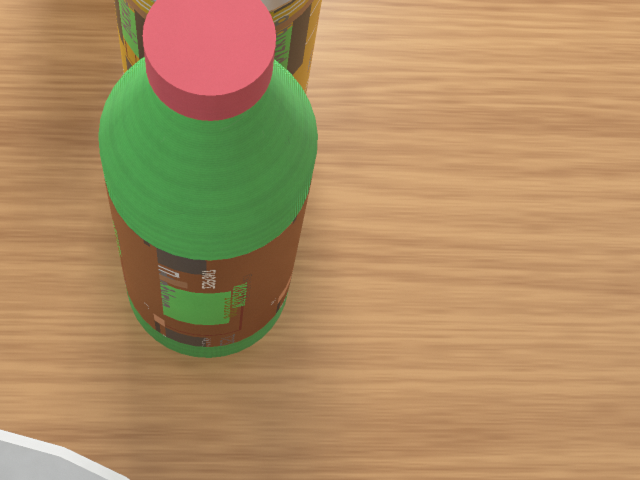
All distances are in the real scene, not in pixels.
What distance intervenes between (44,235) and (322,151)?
0.107 m

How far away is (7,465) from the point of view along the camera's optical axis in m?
0.381

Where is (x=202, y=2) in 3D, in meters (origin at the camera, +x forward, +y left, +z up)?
(0.282, 0.027, 0.054)

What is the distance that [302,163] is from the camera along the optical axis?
12.71 inches

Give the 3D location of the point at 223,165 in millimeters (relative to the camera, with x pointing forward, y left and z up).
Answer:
(302, 24, 18)

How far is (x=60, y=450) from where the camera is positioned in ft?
1.229

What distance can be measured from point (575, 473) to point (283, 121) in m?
0.192

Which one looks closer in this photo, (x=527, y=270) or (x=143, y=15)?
(x=143, y=15)

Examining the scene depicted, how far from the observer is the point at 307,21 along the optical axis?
0.377 meters

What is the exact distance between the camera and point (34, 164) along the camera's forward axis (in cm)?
45.4

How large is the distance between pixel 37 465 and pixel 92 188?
115 millimetres

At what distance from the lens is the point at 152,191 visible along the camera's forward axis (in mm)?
312

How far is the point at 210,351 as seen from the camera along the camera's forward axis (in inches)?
16.79

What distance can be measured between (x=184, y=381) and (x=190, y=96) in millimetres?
176

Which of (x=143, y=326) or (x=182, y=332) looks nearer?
(x=182, y=332)

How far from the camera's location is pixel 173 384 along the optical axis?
0.430 metres

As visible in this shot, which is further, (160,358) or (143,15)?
(160,358)

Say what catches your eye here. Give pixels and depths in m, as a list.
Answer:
- bottle (208, 175): 0.304 m
